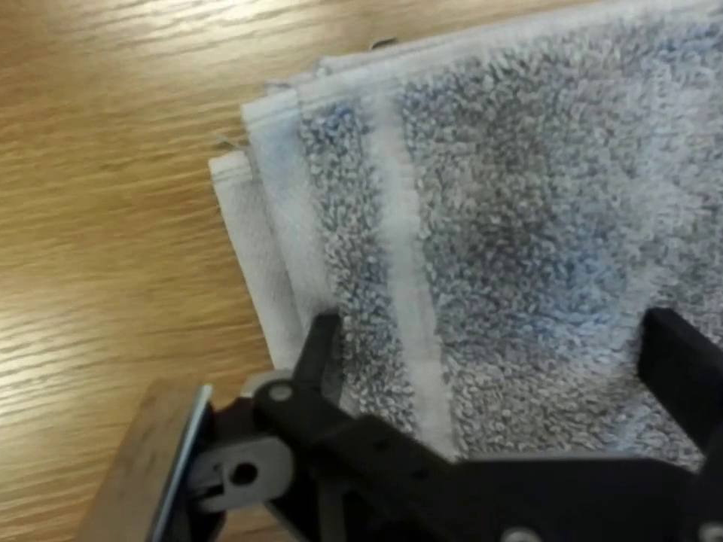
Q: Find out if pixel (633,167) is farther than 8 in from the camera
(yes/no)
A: no
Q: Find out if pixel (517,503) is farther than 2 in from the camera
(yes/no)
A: yes
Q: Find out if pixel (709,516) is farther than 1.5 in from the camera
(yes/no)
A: yes
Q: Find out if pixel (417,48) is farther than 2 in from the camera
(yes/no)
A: yes
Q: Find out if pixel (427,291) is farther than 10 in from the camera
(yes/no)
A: no
